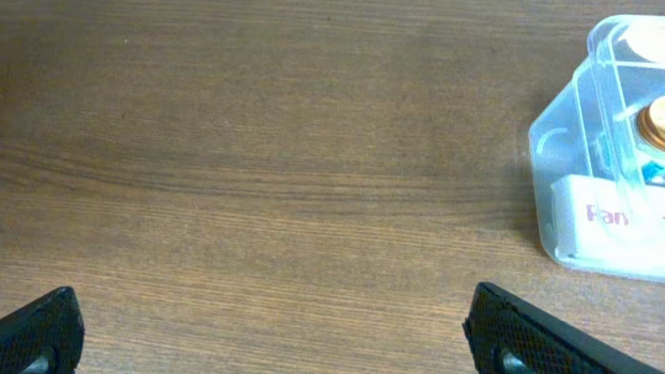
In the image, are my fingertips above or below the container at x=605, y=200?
below
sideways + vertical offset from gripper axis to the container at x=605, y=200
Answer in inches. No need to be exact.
8 inches to the right; 2 inches down
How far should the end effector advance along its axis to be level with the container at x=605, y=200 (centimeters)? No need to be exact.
14 centimeters
